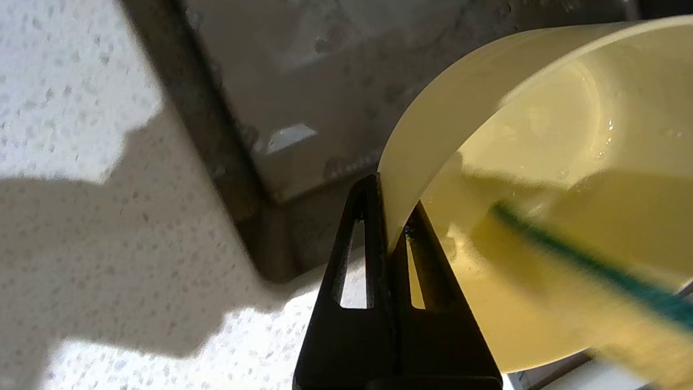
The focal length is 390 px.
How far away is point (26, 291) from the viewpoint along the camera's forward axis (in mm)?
175

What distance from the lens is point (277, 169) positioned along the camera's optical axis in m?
0.399

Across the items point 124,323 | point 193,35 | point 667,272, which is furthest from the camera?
point 193,35

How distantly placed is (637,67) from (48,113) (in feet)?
0.759

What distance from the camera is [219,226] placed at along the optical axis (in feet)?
0.629

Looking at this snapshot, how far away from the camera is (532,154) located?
161mm

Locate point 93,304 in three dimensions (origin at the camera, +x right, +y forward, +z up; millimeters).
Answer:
(-121, 182, -52)

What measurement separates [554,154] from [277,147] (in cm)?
28.6

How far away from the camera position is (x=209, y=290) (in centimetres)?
19.3

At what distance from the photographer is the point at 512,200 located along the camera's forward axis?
0.560 feet

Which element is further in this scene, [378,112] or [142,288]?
[378,112]

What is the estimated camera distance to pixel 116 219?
0.181m

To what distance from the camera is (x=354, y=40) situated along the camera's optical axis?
415 millimetres

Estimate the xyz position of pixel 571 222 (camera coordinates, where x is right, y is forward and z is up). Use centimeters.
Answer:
(9.5, 16.6, -1.2)

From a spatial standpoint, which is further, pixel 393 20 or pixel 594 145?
pixel 393 20

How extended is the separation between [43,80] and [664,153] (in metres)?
0.251

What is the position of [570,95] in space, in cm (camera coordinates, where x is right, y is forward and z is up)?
(8.3, 14.8, 3.7)

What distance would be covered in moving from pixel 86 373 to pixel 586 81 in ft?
0.827

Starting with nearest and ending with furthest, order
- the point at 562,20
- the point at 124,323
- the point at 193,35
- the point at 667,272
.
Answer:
the point at 667,272
the point at 124,323
the point at 193,35
the point at 562,20

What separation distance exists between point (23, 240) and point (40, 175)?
0.031 meters

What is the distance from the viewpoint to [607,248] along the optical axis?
15.6cm

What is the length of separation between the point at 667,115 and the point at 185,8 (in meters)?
0.364

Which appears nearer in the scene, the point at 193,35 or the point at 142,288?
the point at 142,288
